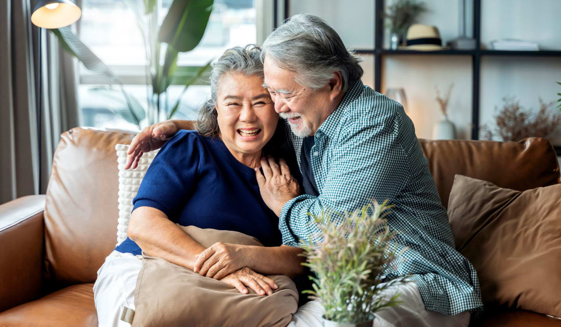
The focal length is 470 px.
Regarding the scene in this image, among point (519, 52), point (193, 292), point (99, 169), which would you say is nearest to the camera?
point (193, 292)

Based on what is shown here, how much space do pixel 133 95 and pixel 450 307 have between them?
2921 millimetres

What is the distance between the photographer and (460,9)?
3914 mm

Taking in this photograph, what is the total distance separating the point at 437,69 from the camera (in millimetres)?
3986

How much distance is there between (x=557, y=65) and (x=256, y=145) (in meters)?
3.50

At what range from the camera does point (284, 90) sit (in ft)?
4.56

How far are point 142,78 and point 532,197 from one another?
305 centimetres

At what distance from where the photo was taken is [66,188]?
184 cm

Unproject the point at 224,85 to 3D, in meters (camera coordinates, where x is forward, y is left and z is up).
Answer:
(1.56, 0.19, 0.26)

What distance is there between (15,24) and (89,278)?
193cm

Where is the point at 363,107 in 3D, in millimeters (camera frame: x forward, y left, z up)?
(1341, -234, 159)

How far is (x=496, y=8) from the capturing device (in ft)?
12.8

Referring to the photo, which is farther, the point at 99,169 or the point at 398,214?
the point at 99,169

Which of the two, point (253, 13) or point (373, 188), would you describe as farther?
point (253, 13)

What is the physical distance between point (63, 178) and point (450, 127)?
2945mm

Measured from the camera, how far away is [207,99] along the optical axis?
1715 millimetres

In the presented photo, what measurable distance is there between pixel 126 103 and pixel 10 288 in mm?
2120

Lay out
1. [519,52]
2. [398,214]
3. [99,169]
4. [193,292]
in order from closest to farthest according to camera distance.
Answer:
[193,292]
[398,214]
[99,169]
[519,52]

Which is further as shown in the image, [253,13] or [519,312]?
[253,13]

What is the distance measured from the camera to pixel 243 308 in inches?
45.3

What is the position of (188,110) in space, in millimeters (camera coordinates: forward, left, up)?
(3904, 759, 436)

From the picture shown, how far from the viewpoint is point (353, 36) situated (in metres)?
3.96

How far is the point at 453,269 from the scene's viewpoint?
1.35 meters
